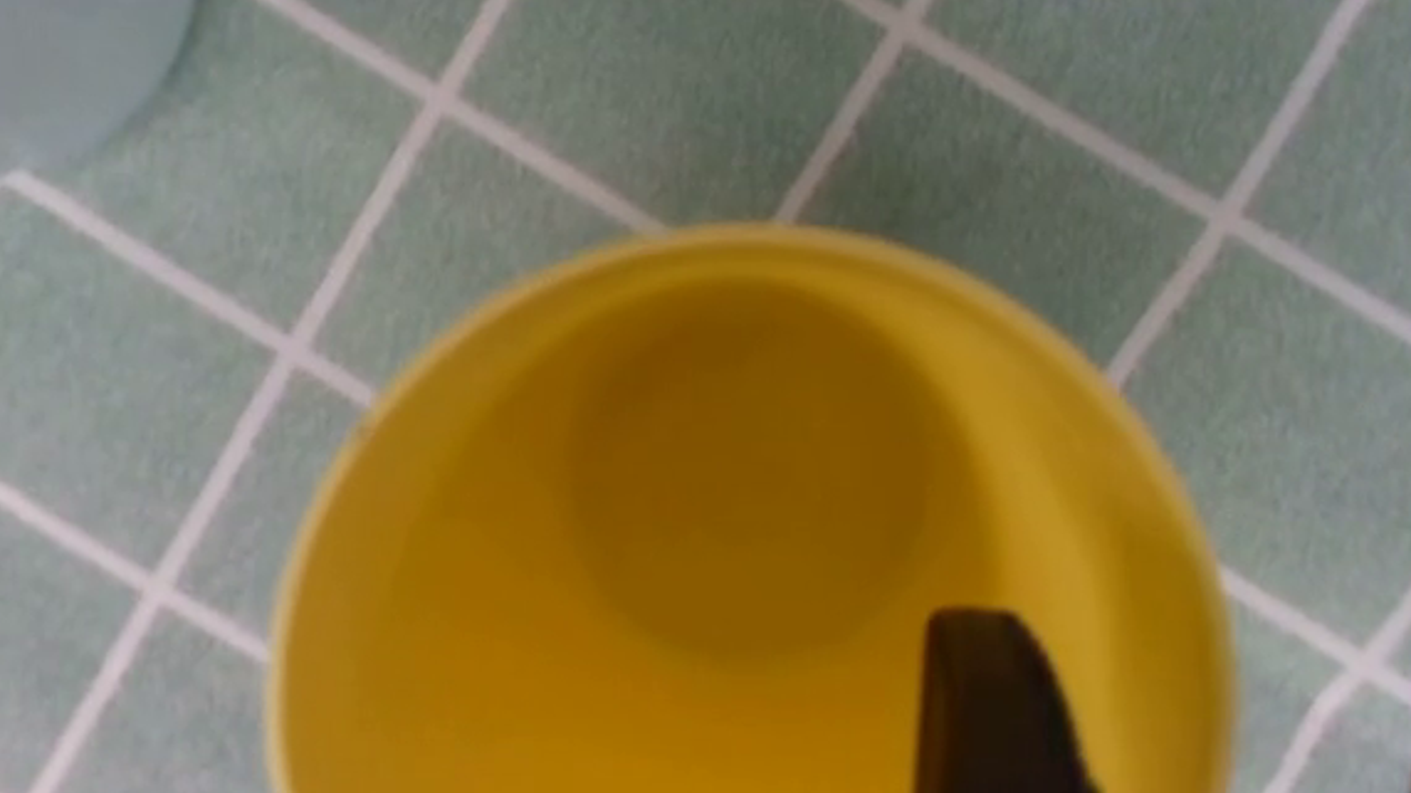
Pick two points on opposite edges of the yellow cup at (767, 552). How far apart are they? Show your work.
True size ≈ 7.6 cm
Edges: (297, 552), (1209, 552)
Size in the image = 1209 - 297 = 912 px
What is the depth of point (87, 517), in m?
0.218
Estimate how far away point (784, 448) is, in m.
0.211
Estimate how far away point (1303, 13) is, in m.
0.206
